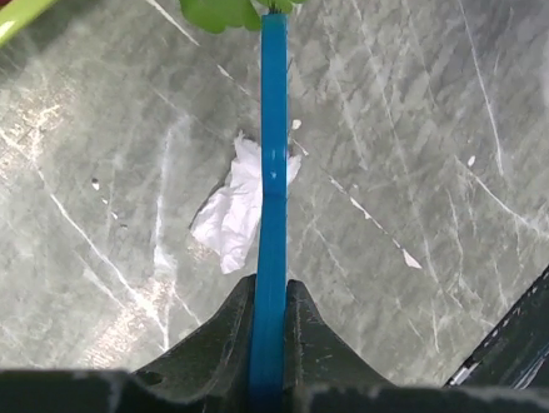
Taking the spot at (x=189, y=11) as the reference, the spot at (x=173, y=260) is farther away by 0.118 meters.
Taking the spot at (x=333, y=369) as the reference, the spot at (x=103, y=164) is farther away by 0.213 meters.
Taking the spot at (x=76, y=6) as the reference, the spot at (x=413, y=4) is farther away by 0.053 meters.
Seen from the camera, the spot at (x=314, y=130) lies at a depth of 0.323 meters.
